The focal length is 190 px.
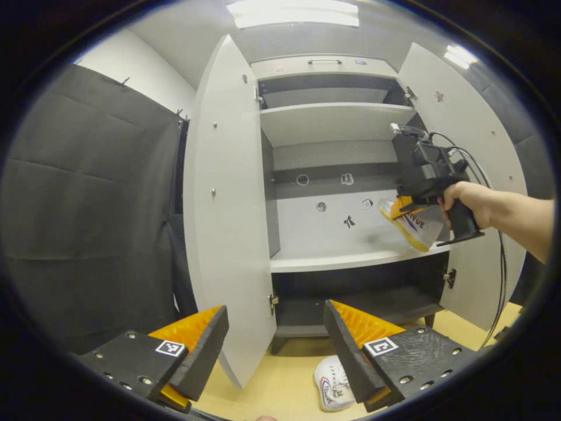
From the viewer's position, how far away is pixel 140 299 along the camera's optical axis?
1.946 ft

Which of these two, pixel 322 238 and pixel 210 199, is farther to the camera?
pixel 322 238

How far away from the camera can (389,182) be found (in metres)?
0.567

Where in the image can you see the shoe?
(414,225)

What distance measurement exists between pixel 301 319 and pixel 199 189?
0.466 m

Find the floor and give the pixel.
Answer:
(270, 392)

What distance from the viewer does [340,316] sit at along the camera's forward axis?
0.352ft

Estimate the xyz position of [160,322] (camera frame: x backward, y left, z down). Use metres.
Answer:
(-0.616, 0.576, 0.623)

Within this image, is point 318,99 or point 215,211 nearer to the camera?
point 215,211

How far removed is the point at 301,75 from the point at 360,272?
79.8 centimetres

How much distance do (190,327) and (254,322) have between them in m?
0.241

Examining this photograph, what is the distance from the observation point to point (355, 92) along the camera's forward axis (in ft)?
1.775

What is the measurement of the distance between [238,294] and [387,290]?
524 mm

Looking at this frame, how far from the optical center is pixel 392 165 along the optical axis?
0.571m

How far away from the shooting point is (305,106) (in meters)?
0.483

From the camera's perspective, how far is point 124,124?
0.747 meters

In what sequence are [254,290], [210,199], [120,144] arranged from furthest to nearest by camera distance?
[120,144]
[254,290]
[210,199]

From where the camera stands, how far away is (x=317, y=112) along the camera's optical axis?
505mm

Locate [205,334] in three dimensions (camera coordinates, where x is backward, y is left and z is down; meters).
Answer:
(-0.085, 0.045, 0.087)
